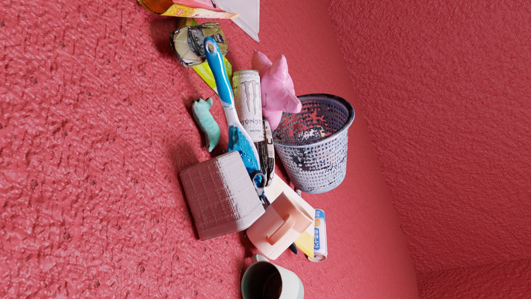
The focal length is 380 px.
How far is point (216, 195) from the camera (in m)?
0.56
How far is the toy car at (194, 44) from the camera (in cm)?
67.5
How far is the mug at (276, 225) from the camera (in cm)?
70.9
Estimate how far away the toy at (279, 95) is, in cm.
85.4
